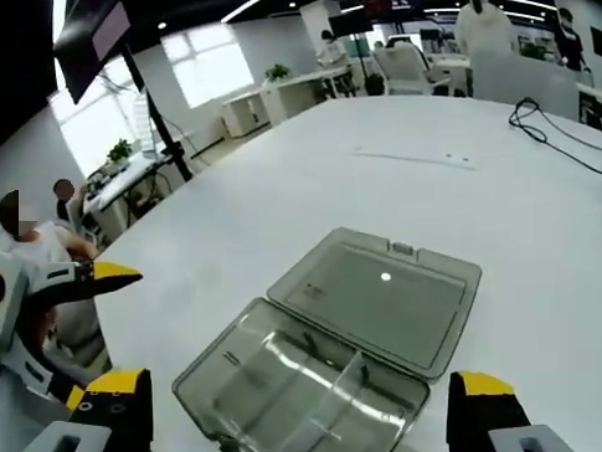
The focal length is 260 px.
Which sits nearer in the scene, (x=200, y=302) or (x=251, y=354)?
(x=251, y=354)

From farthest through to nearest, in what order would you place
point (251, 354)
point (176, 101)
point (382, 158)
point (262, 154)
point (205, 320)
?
point (176, 101) → point (262, 154) → point (382, 158) → point (205, 320) → point (251, 354)

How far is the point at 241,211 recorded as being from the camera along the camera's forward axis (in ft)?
1.539

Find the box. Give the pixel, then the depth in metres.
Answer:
[220, 383], 0.200 metres

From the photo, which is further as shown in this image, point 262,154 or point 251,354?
point 262,154

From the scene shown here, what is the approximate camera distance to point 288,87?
358.0 cm

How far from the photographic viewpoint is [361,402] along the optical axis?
6.30 inches

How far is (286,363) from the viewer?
0.208m

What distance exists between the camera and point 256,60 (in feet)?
15.607

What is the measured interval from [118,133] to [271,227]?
4690 millimetres

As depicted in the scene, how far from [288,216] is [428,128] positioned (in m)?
0.430

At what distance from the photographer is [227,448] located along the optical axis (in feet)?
0.387

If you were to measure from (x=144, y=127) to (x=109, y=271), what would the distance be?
2.474 ft

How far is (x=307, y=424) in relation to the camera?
0.122 meters

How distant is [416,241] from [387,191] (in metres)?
0.121

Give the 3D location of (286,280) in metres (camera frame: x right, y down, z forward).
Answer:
(-0.014, 0.051, 0.243)

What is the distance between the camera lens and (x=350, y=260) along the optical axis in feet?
0.828

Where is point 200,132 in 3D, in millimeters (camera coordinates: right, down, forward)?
(-1894, -1830, 4539)
